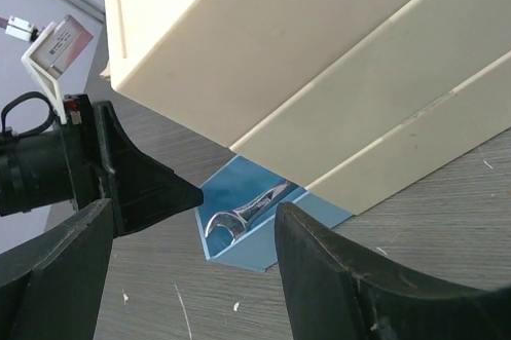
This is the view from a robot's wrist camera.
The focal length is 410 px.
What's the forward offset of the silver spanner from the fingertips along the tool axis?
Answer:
109 millimeters
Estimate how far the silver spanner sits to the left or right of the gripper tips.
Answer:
Right: 38 millimeters
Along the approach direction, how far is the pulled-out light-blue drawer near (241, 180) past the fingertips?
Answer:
145 millimeters
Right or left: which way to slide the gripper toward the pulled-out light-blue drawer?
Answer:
Right
